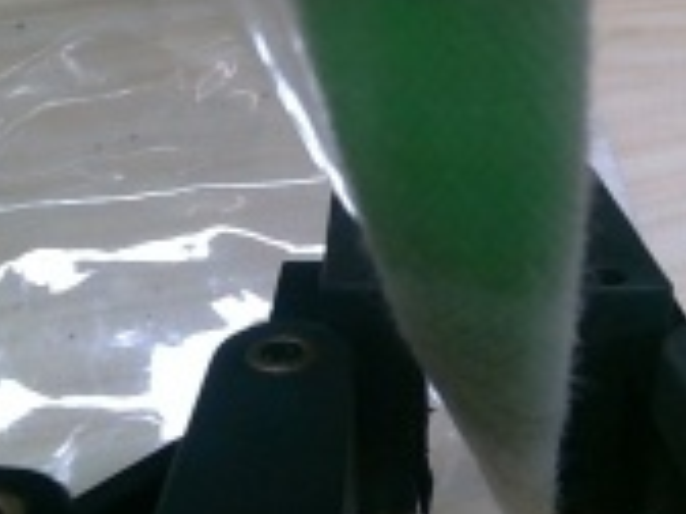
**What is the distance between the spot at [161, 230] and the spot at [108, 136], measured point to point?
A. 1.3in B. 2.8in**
A

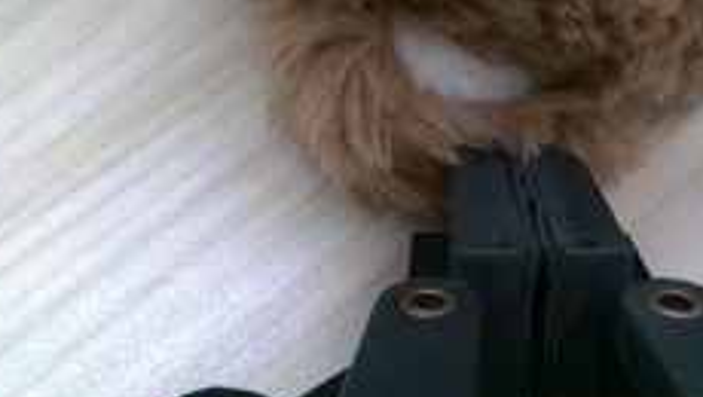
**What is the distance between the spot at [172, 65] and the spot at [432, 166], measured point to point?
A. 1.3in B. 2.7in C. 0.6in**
B

